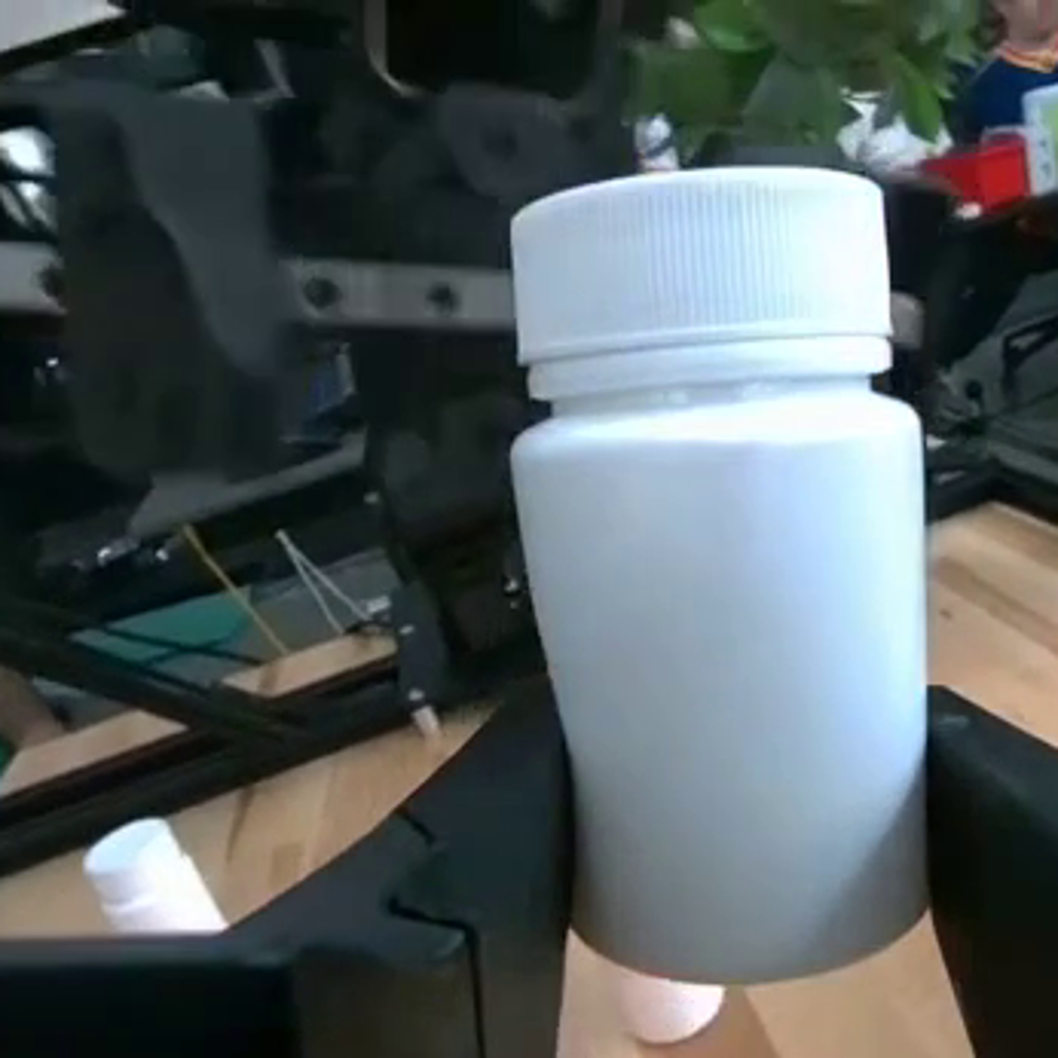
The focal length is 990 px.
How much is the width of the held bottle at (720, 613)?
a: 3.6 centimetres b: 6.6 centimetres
a
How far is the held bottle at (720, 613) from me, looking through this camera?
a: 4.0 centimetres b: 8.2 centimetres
b
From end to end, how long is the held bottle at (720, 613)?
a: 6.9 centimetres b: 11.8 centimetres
a
